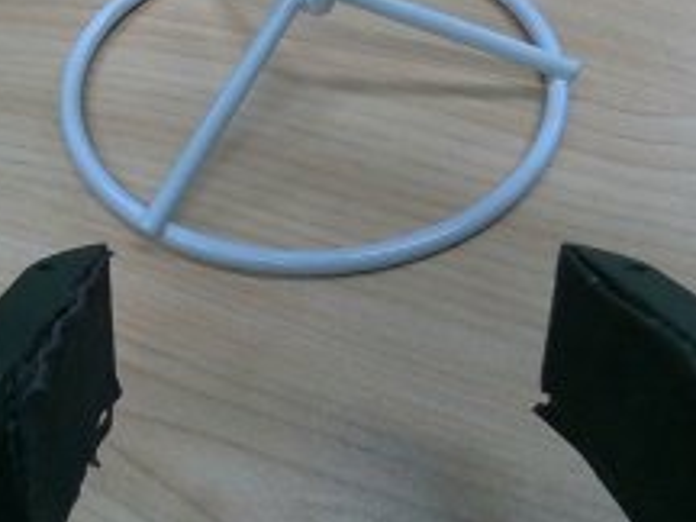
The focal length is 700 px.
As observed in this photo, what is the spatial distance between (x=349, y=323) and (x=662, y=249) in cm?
7.1

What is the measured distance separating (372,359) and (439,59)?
0.311 feet

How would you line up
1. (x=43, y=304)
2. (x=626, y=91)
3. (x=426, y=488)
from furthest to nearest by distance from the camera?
1. (x=626, y=91)
2. (x=426, y=488)
3. (x=43, y=304)

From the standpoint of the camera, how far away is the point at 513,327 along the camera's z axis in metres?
0.150

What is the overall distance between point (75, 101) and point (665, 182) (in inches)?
5.87

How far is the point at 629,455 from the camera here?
8.8 centimetres

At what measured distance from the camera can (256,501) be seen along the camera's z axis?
0.127 metres

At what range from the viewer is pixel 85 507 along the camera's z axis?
125 mm

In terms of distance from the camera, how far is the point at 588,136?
18.1cm

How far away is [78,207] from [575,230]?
0.382 ft

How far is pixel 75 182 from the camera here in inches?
6.67

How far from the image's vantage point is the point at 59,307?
0.076 meters

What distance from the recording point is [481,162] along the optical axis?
0.577ft

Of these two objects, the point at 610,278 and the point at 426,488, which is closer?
the point at 610,278

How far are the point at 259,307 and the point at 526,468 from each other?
0.061 metres

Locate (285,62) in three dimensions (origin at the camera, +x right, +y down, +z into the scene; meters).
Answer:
(-0.018, -0.056, 0.196)

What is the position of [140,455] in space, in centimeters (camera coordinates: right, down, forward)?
(-4.0, 3.7, 13.0)

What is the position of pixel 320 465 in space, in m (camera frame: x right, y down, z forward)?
(-0.005, 0.038, 0.131)

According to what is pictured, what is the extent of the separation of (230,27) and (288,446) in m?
0.129

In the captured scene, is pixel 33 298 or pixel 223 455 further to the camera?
pixel 223 455

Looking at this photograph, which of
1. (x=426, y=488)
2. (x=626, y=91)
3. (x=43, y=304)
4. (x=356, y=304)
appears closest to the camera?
(x=43, y=304)

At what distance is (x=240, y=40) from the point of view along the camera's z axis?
0.202 m

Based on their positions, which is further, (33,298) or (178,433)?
(178,433)
